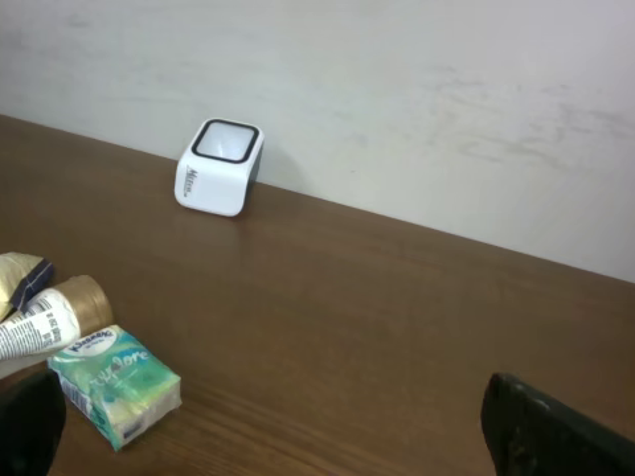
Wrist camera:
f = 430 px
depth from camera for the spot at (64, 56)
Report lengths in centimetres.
63.3
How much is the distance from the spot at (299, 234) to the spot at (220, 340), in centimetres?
21.8
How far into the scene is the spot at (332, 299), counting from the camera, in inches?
17.0
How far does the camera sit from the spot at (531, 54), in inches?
20.2
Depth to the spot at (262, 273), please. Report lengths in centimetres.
44.7
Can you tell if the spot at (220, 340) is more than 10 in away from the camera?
yes
